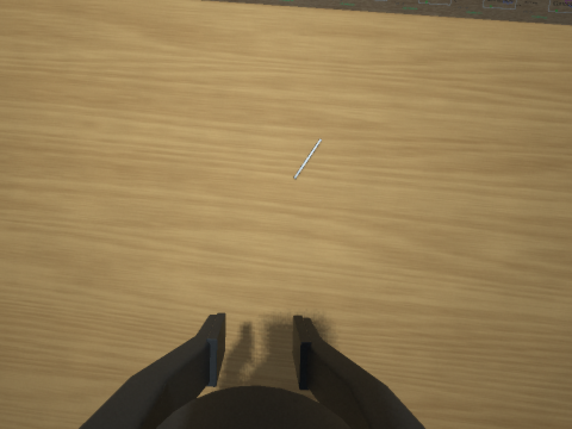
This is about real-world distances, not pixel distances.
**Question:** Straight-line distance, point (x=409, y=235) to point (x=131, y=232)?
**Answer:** Roughly 31.8 cm

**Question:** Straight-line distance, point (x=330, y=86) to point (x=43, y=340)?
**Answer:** Roughly 45.5 cm

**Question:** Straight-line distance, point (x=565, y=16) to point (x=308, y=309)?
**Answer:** Roughly 160.3 cm

